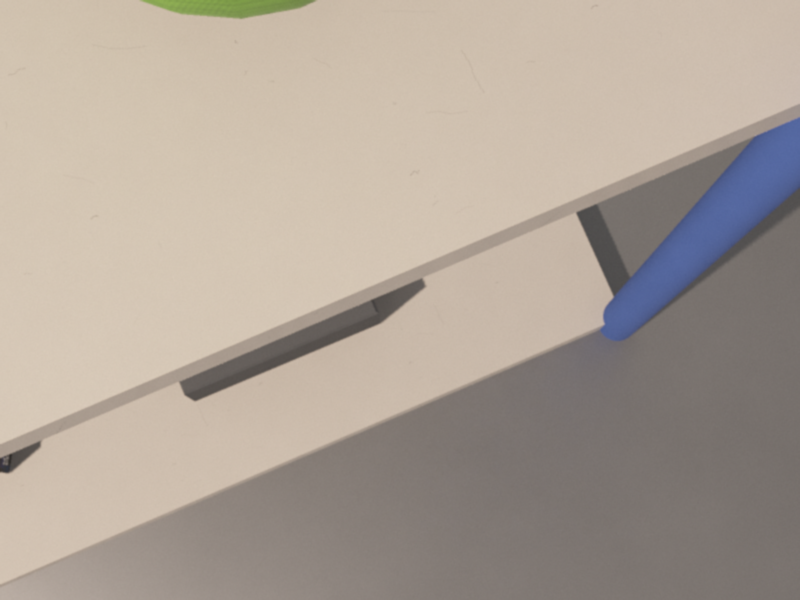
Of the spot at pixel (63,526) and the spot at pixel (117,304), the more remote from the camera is the spot at pixel (63,526).
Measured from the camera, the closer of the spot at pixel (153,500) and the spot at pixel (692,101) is the spot at pixel (692,101).
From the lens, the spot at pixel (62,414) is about 27.0 cm away.
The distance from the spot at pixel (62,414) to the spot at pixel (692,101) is 10.9 cm.
